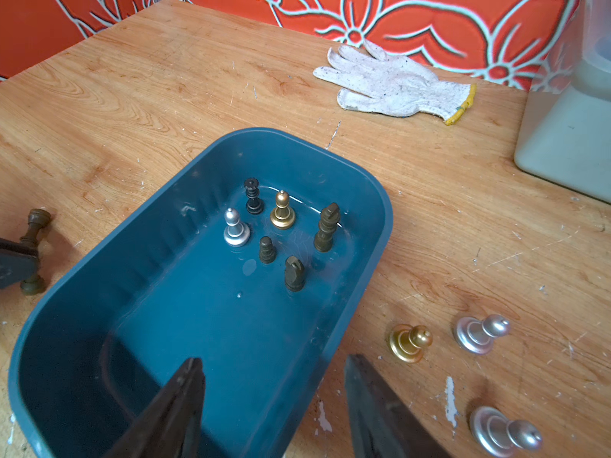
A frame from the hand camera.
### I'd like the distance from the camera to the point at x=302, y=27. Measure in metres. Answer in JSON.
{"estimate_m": 0.51}

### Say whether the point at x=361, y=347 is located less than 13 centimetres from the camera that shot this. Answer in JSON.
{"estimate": false}

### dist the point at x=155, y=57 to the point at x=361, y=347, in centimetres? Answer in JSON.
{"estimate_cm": 54}

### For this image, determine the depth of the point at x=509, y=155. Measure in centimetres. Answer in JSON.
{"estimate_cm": 33}

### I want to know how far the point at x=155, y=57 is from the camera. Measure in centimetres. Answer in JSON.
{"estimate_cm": 43}

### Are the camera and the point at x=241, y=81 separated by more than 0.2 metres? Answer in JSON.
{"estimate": true}

